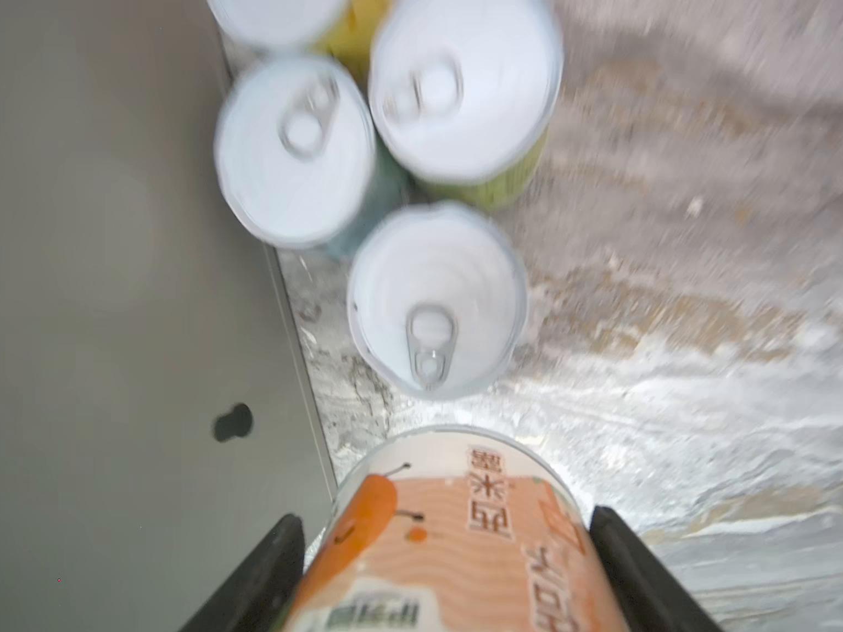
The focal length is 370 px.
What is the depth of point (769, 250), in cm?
18.0
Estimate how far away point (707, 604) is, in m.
0.197
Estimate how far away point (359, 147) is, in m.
0.154
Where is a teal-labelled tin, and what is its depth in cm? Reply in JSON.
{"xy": [295, 154], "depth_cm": 15.9}
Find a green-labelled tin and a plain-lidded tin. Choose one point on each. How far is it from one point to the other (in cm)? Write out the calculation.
Green-labelled tin: pixel (463, 85), depth ≈ 14.5 cm
Plain-lidded tin: pixel (436, 300), depth ≈ 15.1 cm
Difference across the image ≈ 7.9 cm
Depth difference = 15.1 − 14.5 = 0.6 cm
Total distance = √(difference across the image² + depth difference²) = √(7.9² + 0.6²) = 7.9 cm
